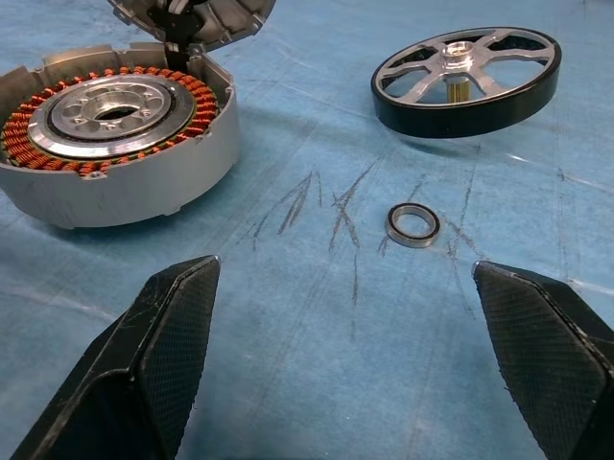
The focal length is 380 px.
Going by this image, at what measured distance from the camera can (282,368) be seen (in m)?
0.111

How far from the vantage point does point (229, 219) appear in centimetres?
14.9

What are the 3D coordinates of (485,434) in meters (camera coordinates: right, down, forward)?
(0.048, 0.054, 0.099)

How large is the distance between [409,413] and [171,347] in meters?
0.069

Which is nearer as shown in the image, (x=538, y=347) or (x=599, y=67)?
(x=538, y=347)

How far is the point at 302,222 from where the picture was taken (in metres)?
0.147

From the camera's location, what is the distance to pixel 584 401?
6.2 centimetres

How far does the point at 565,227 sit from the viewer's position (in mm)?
147

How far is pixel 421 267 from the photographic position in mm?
133

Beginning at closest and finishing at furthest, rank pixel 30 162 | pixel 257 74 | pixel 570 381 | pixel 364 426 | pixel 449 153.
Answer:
pixel 570 381
pixel 364 426
pixel 30 162
pixel 449 153
pixel 257 74

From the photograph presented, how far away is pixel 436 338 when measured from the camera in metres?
0.116

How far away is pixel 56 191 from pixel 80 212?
0.034 feet

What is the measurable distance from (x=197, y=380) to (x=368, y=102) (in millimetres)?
171

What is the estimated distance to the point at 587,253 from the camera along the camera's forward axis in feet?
0.453

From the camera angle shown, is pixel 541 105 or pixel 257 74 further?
pixel 257 74

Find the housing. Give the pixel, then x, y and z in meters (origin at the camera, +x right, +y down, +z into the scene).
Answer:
(115, 135), at (-0.069, -0.036, 0.138)

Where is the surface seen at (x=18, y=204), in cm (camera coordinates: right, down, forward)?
(-10.4, -1.0, 13.7)
